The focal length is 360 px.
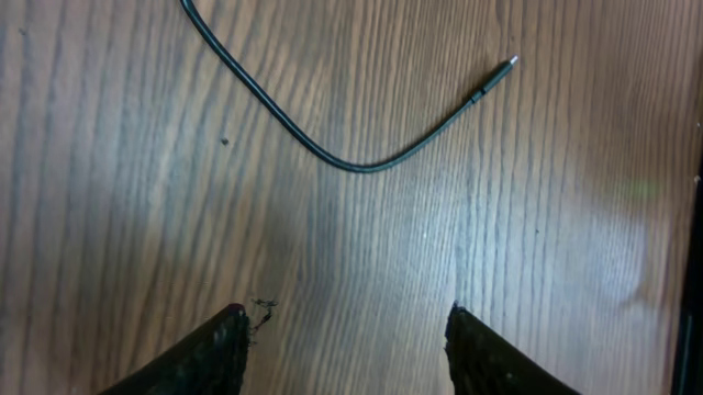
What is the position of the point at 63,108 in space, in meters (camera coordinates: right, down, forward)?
(-0.124, -0.039, 0.151)

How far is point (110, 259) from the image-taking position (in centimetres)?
15.7

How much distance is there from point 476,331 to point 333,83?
0.476 ft

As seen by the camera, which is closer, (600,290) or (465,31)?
(465,31)

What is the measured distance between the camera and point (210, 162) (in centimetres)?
16.9

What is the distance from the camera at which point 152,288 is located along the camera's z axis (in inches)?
6.40

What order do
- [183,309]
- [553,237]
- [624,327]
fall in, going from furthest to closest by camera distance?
[624,327], [553,237], [183,309]

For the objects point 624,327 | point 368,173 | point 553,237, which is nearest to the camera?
point 368,173

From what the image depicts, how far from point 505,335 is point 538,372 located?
0.595ft

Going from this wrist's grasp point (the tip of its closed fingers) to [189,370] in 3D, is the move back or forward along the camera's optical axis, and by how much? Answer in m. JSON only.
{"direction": "back", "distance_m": 0.033}

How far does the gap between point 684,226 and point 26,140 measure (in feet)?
1.344

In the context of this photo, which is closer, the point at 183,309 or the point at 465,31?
the point at 183,309

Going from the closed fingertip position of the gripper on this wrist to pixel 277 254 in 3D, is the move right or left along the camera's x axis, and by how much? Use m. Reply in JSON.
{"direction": "left", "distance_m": 0.037}

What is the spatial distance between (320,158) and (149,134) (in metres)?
0.079

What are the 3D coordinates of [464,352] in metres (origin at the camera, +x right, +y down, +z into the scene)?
(0.026, 0.036, 0.082)

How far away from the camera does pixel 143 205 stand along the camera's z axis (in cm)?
16.1

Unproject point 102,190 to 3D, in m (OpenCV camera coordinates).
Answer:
(-0.110, -0.003, 0.156)

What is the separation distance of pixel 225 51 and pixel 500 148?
0.163 metres

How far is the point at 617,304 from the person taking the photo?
9.86 inches

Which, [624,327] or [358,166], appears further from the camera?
[624,327]

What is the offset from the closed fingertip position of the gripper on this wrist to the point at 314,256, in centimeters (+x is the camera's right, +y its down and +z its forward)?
(-1.9, -0.4, 9.0)

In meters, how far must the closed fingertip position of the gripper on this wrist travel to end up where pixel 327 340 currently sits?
0.102

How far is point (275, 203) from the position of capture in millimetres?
178

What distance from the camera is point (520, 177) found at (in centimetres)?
22.2

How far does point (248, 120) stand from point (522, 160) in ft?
0.541

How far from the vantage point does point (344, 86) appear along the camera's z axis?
188 millimetres

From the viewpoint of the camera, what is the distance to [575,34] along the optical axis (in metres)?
0.234
